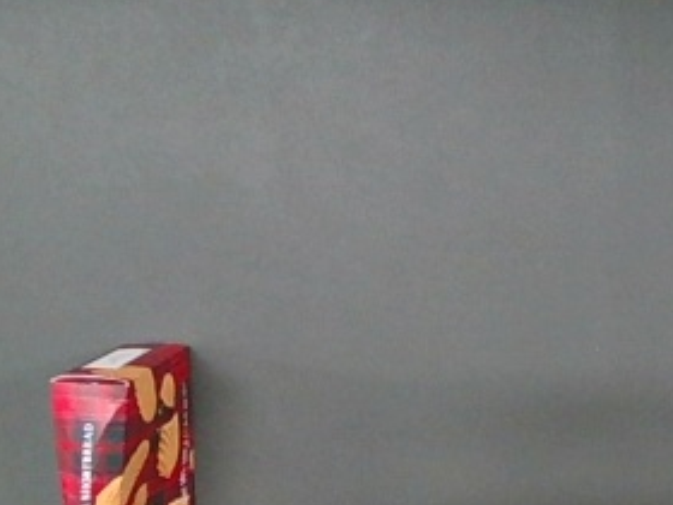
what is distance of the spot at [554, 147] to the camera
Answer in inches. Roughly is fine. 21
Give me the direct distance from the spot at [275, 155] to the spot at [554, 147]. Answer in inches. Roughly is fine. 6
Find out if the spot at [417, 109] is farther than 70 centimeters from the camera no
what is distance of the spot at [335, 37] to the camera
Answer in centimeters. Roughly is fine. 54
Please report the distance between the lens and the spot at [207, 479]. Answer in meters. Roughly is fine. 0.56
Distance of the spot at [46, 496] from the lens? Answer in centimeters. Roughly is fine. 58
